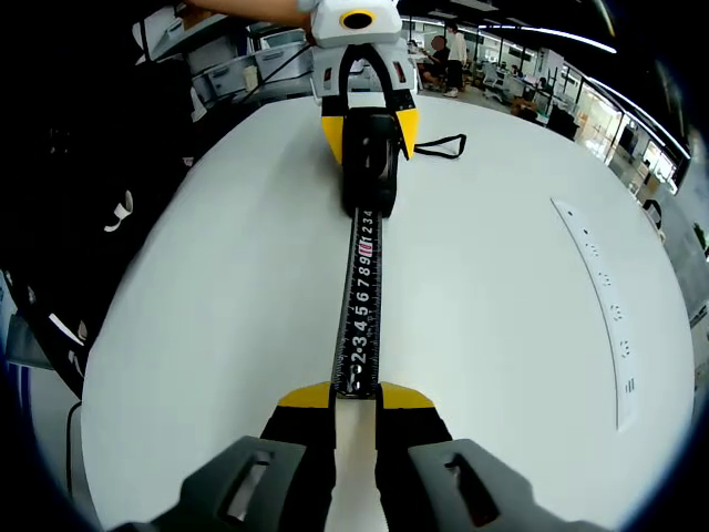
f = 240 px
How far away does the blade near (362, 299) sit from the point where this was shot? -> Approximately 148 mm.
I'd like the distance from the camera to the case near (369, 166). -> Depth: 164 mm.
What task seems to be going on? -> Pulling out a tape measure
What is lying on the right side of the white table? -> It is a long, thin white strip with small dark printed markings.
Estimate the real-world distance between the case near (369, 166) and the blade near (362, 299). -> ~99 mm
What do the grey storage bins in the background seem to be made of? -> They seem to be made of plastic.
